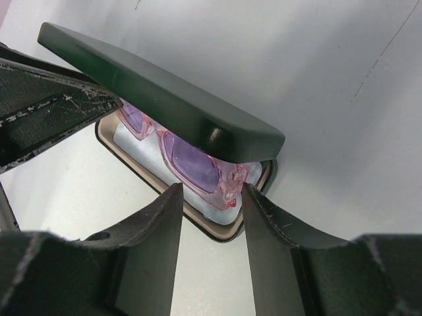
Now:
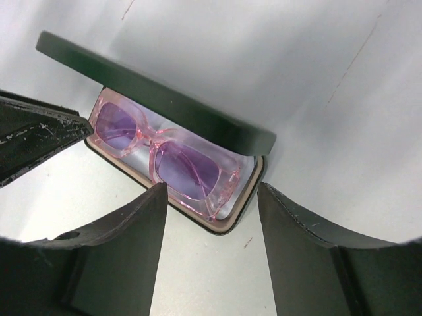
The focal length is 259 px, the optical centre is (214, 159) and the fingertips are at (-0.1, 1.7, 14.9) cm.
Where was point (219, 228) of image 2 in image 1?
[222, 234]
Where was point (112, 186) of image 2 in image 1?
[122, 182]
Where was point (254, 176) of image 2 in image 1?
[260, 181]
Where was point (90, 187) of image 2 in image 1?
[102, 182]
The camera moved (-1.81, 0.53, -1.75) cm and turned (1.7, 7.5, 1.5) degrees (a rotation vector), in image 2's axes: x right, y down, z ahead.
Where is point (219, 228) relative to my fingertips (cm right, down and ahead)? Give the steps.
Match in image 1: (222, 234)
Lens distortion: small
With the camera's turn undone = (222, 234) rotated by (-1.7, -7.5, -1.5) degrees = (190, 243)
Shift in x = 190 - 219 = -29 px
Pixels from centre = 190 - 214 = -24 px
Depth = (focal length · move right - pixels from centre · move ahead) / shift = (259 · (-1.81) - (-24) · (-1.75)) / (-29) = (-468.79 - 42) / (-29) = -510.79 / (-29) = 17.6 cm
Right of the camera = (x - centre x) · depth / focal length = (219 - 214) · 17.6 / 259 = 0.3 cm
Down from the camera = (y - centre y) · depth / focal length = (228 - 159) · 17.6 / 259 = 4.7 cm
From the fingertips = (right, down, depth) - fingertips = (0.3, 4.7, 17.6) - (-0.1, 1.7, 14.9) = (0.4, 3.0, 2.7) cm
If I closed now, would that point be between the fingertips? no
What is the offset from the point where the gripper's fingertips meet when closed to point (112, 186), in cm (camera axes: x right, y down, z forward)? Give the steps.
Match in image 1: (122, 182)
Lens distortion: small
With the camera's turn undone = (122, 182) rotated by (-1.7, -7.5, -1.5) degrees = (82, 194)
Shift in x = 82 - 112 = -30 px
Pixels from centre = 82 - 214 = -132 px
Depth = (focal length · move right - pixels from centre · move ahead) / shift = (259 · (-1.81) - (-132) · (-1.75)) / (-30) = (-468.79 - 231) / (-30) = -699.79 / (-30) = 23.3 cm
Right of the camera = (x - centre x) · depth / focal length = (112 - 214) · 23.3 / 259 = -9.2 cm
Down from the camera = (y - centre y) · depth / focal length = (186 - 159) · 23.3 / 259 = 2.4 cm
From the fingertips = (right, down, depth) - fingertips = (-9.2, 2.4, 23.3) - (-0.1, 1.7, 14.9) = (-9.1, 0.7, 8.4) cm
If I closed now, would that point be between the fingertips? no
